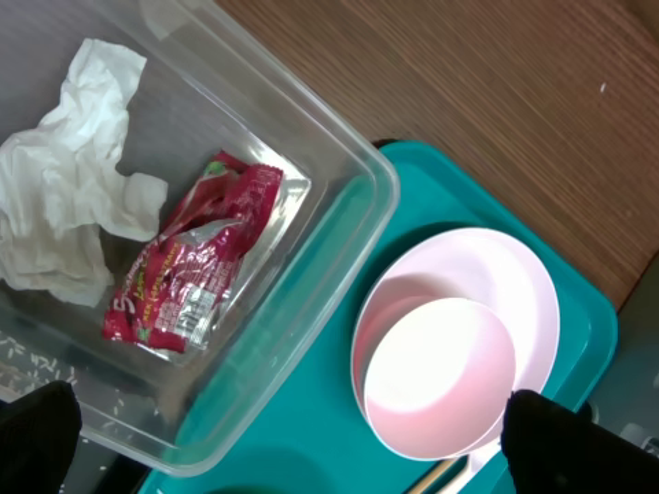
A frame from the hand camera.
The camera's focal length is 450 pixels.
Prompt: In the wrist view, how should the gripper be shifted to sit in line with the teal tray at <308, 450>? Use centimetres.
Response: Translate 1.3 cm to the right and 22.1 cm down.

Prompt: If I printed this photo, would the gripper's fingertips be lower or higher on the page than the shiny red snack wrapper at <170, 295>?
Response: The gripper's fingertips are lower in the photo.

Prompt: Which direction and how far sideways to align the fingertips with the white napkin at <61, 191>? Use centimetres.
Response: Approximately 12.6 cm to the left.

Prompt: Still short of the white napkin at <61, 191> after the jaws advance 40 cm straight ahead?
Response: no

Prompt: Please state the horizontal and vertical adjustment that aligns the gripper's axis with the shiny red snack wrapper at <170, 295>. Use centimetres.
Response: In the gripper's frame, pointing the fingers straight at the shiny red snack wrapper at <170, 295> calls for a shift of 6.9 cm to the left and 6.4 cm down.

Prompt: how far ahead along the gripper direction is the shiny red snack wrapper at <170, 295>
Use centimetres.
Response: About 14.6 cm, forward only.

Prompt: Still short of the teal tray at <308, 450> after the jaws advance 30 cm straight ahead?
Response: no

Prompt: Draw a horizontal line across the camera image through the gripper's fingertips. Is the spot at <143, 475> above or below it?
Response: In the camera image, the spot at <143, 475> is below the gripper's fingertips.

